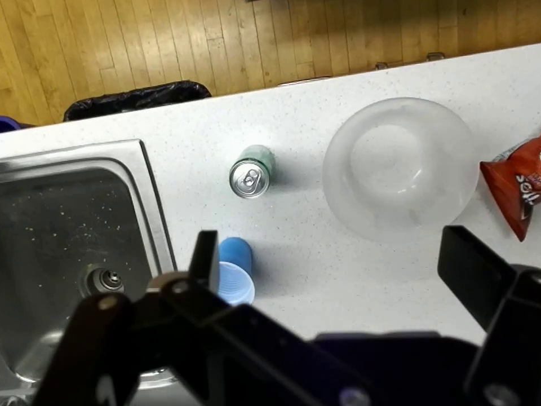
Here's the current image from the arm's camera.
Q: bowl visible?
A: Yes
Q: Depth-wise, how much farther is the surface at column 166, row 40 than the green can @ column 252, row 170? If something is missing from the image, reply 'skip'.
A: 88.6 centimetres
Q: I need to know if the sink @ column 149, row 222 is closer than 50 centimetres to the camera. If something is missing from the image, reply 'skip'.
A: No
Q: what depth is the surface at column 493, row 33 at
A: 137.2 centimetres
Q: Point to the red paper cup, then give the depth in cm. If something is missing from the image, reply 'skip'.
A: skip
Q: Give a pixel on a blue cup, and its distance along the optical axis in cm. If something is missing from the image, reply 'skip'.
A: column 236, row 271, 57.9 centimetres
